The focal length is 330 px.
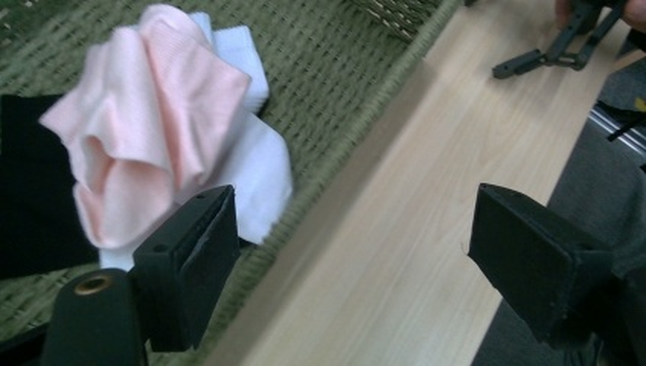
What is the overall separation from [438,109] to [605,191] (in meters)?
0.249

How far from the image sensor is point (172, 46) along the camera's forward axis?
204 mm

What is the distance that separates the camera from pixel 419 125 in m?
0.293

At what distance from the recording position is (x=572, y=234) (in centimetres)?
6.8

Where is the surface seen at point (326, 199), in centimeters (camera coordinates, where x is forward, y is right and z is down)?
(26.0, 0.3, 1.2)

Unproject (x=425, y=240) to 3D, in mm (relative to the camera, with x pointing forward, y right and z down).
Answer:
(268, 83, 46)

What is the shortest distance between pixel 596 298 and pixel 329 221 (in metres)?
0.197

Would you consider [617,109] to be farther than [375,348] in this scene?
Yes

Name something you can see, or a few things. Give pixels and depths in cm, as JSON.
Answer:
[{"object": "black cloth", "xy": [29, 189], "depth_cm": 19.7}]

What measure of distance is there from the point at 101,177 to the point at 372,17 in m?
0.257

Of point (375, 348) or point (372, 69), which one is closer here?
point (375, 348)

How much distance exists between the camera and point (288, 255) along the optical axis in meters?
0.244

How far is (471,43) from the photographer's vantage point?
0.328 meters

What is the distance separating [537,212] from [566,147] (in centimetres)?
30.6

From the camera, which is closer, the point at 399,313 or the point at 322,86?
the point at 399,313

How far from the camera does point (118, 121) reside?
0.171 m

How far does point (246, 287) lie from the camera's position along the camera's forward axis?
12.6cm

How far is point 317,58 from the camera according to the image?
284mm
